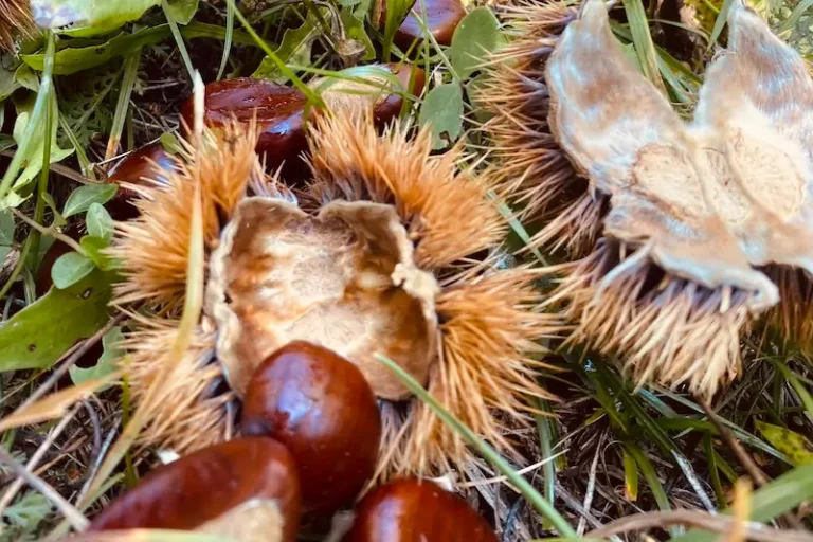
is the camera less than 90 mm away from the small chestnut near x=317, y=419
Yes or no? no
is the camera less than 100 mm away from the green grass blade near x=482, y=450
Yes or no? no
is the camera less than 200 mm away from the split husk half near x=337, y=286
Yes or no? no
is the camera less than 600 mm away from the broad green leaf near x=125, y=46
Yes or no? yes
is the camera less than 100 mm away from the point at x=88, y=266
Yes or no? no
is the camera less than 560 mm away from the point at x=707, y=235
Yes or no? yes
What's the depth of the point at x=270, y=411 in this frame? 206 mm
